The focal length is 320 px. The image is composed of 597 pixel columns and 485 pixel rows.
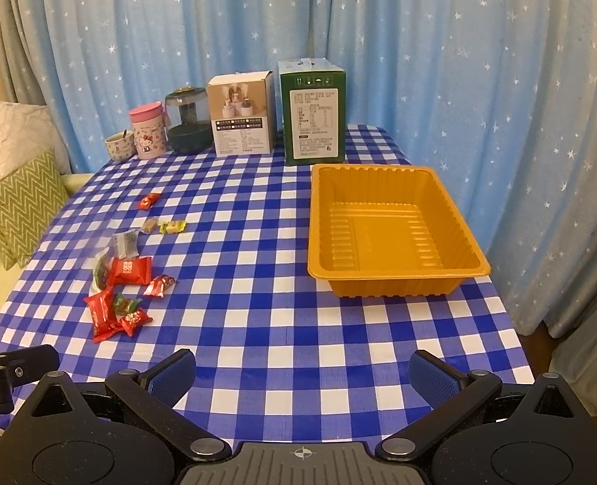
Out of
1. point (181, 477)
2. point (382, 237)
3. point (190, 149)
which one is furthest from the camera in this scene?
point (190, 149)

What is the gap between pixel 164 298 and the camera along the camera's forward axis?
40.7 centimetres

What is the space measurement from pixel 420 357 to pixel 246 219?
0.454 metres

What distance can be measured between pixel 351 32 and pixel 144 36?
684 mm

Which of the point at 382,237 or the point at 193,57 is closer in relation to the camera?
the point at 382,237

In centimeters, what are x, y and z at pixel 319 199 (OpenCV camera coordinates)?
(3.0, -6.1, 46.2)

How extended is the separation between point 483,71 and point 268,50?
0.589 m

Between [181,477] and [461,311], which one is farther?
[461,311]

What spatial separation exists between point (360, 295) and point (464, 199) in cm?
78.6

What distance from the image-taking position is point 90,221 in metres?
0.569

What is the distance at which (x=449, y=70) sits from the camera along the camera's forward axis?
749 millimetres

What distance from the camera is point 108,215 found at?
576 mm

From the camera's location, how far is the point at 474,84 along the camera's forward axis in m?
0.742

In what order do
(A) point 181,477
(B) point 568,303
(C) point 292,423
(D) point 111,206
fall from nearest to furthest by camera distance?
(A) point 181,477
(C) point 292,423
(D) point 111,206
(B) point 568,303

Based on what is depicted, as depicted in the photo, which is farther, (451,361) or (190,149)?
(190,149)

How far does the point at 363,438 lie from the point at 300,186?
0.454 m

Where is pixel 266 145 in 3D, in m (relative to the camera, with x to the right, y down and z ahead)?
(-0.073, -0.225, 0.730)

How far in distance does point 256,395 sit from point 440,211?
36.4 cm

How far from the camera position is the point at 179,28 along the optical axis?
82.4 cm

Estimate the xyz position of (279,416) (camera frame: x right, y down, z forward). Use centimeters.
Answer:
(-1.9, 16.6, 28.1)

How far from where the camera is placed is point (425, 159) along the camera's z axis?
0.946 meters

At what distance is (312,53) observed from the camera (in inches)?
32.20

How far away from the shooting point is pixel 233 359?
0.334m
